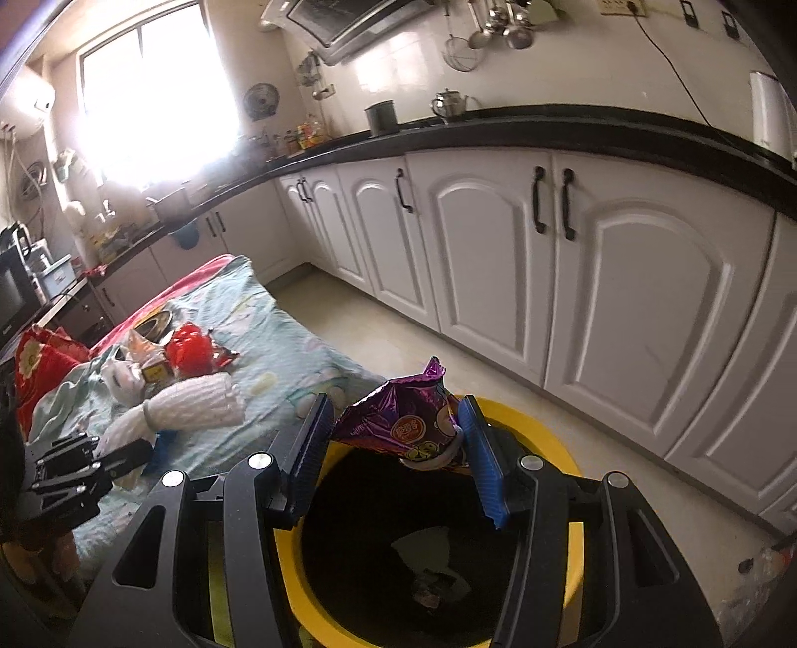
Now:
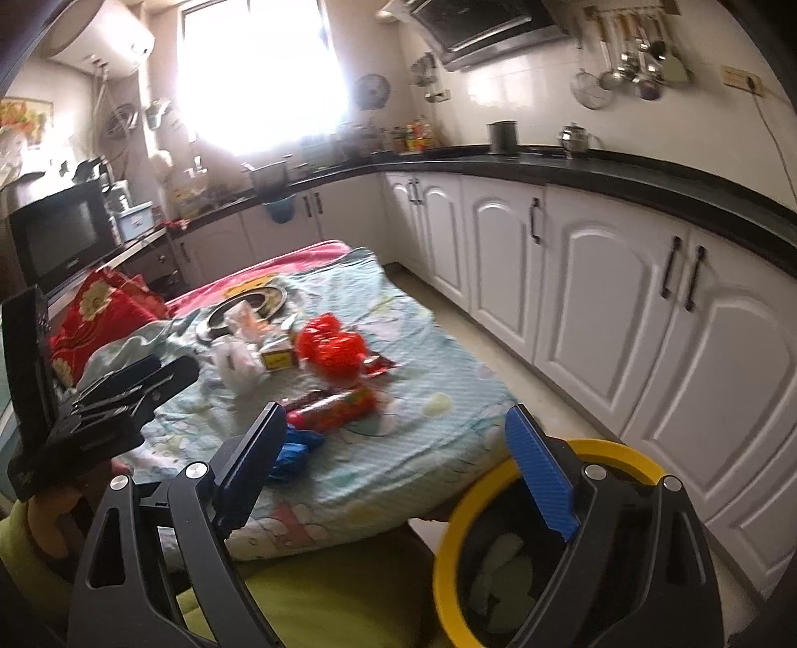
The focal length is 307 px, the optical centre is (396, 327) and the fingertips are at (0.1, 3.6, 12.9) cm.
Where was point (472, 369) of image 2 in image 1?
[300, 344]
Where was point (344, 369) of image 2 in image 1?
[194, 367]
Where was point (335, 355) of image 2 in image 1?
[184, 356]
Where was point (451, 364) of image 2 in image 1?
[282, 344]
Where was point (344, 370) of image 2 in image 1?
[194, 368]
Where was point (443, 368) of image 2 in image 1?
[275, 349]
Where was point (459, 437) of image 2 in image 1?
[275, 409]
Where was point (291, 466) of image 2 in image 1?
[154, 457]
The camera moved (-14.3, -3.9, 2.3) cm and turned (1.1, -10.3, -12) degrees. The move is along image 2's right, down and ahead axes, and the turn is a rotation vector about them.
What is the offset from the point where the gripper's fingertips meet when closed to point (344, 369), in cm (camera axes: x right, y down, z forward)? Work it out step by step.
Same point in image 1: (194, 367)
Lens distortion: too large to triangulate
Depth ~ 35.2 cm
Right of the camera = (x - centre x) * depth / focal length = (344 - 396) * 35.2 / 307 = -6.0 cm
Down from the camera = (y - centre y) * depth / focal length = (369 - 327) * 35.2 / 307 = 4.8 cm
From the fingertips = (right, down, depth) - fingertips = (-6.0, 4.8, 35.2) - (0.1, 3.6, 12.9) = (-6.1, 1.2, 22.3) cm
Between the fingers? no
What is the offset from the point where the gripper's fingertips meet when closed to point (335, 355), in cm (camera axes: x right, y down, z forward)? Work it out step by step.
Same point in image 1: (184, 356)
Lens distortion: too large to triangulate
Depth ~ 33.9 cm
Right of the camera = (x - centre x) * depth / focal length = (335 - 396) * 33.9 / 307 = -6.7 cm
Down from the camera = (y - centre y) * depth / focal length = (355 - 327) * 33.9 / 307 = 3.1 cm
From the fingertips = (right, down, depth) - fingertips = (-6.7, 3.1, 33.9) - (0.1, 3.6, 12.9) = (-6.8, -0.5, 21.0) cm
Between the fingers? no
